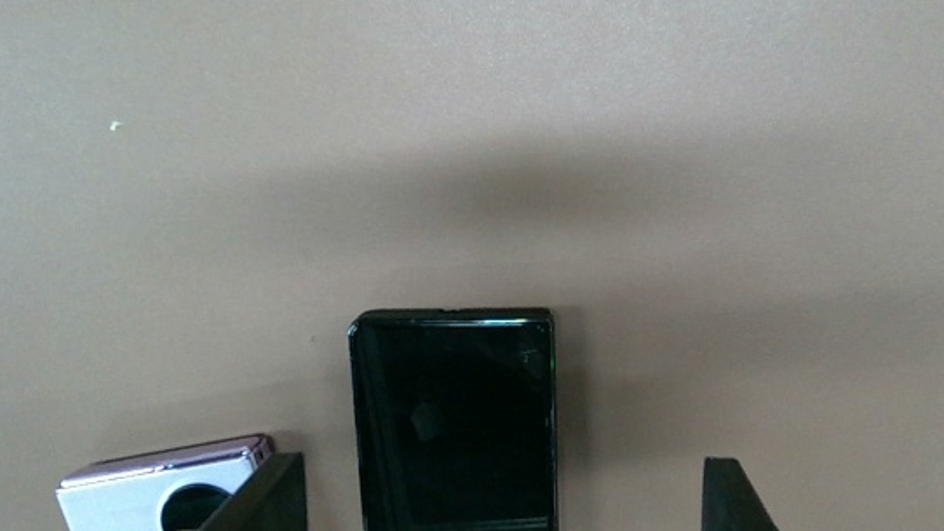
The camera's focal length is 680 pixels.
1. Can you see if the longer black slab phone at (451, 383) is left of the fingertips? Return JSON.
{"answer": true}
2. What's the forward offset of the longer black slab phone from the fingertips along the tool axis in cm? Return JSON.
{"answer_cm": 6.7}
